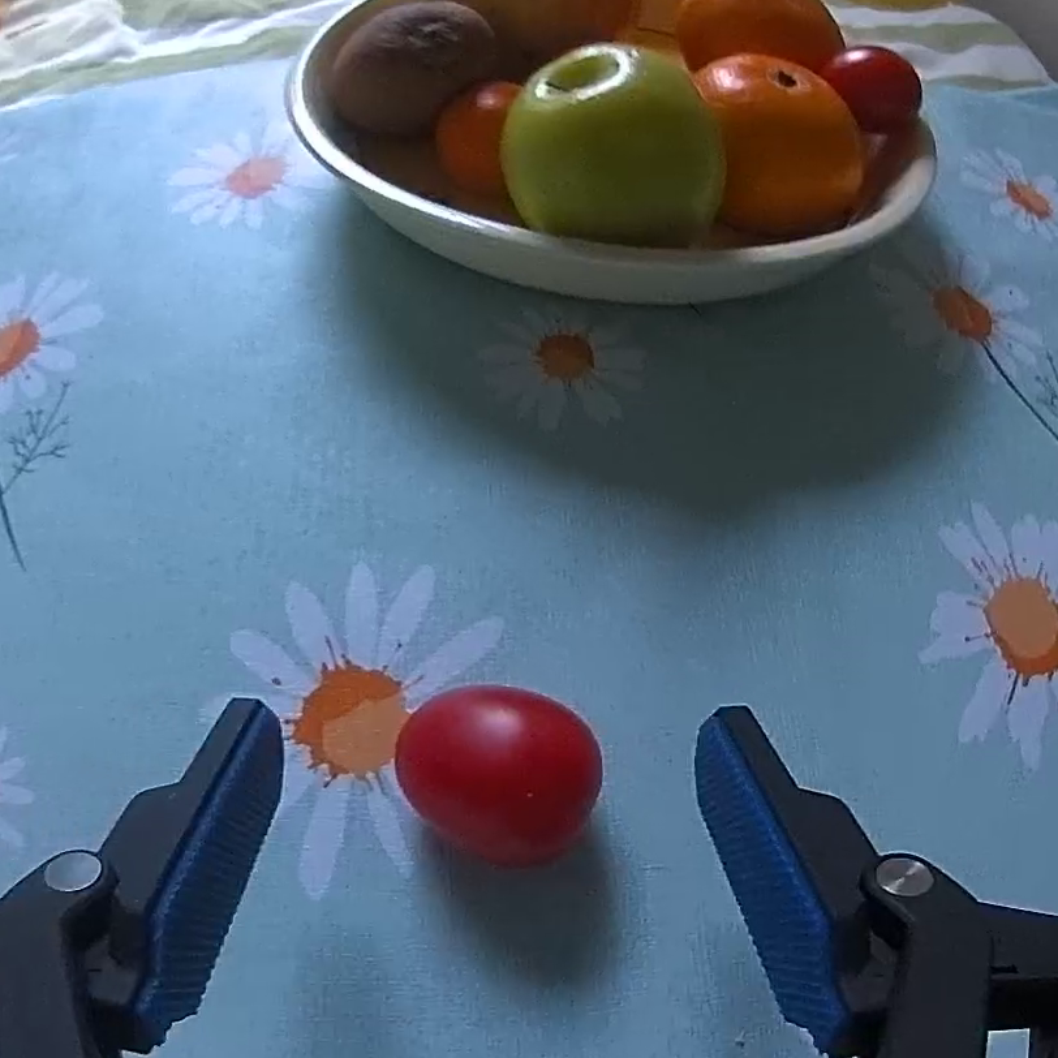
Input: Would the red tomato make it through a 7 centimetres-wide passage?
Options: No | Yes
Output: Yes
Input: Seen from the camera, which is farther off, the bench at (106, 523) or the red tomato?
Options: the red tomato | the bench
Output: the bench
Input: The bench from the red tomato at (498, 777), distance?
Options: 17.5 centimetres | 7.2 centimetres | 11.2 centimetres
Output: 11.2 centimetres
